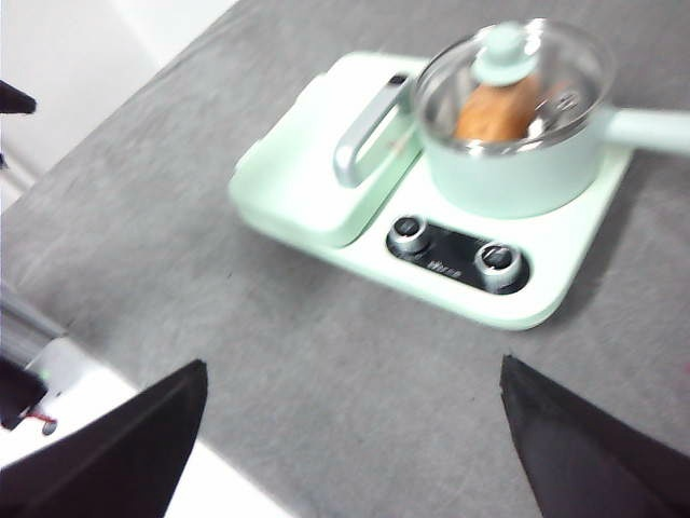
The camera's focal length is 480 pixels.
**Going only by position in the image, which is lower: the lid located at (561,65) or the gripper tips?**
In the image, the gripper tips appear lower than the lid located at (561,65).

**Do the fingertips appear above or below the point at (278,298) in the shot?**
In the shot, the fingertips are below the point at (278,298).

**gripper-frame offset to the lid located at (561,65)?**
Looks like 17.4 cm right, 7.4 cm up and 33.7 cm forward.

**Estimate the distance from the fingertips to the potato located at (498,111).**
About 33.1 cm.

